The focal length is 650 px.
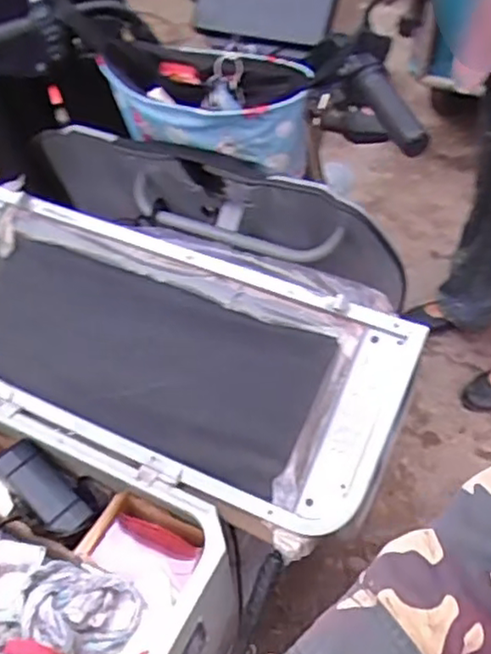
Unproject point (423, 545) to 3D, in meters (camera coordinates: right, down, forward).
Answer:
(0.092, 0.113, 0.337)

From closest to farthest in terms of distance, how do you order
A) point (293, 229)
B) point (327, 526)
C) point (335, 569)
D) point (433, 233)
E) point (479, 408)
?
point (327, 526), point (293, 229), point (335, 569), point (479, 408), point (433, 233)

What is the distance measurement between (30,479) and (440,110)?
6.060ft

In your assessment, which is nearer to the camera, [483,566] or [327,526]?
[483,566]

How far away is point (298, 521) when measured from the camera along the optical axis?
0.799m

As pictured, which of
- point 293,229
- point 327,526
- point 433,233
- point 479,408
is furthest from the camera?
point 433,233

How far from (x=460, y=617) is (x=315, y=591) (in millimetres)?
1072

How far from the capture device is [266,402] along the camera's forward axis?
0.878 m

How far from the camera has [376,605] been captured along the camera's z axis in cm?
32.1

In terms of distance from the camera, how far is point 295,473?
81.9 cm

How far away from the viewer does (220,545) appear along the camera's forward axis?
78.4 cm

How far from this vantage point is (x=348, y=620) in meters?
0.321

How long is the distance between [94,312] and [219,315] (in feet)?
0.645

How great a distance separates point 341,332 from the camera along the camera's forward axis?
0.853 meters

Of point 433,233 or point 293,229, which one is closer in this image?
point 293,229

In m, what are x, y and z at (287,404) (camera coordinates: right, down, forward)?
(0.055, 0.103, 0.871)

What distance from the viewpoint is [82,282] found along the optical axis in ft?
3.208

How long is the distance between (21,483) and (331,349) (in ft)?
1.616

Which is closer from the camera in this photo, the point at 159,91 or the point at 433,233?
the point at 159,91

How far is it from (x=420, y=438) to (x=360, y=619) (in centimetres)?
124.6

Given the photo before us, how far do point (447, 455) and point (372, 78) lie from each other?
0.997 m

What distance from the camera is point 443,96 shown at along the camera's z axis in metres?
2.144

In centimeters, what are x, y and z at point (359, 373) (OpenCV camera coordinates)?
(14.5, 6.0, 83.2)
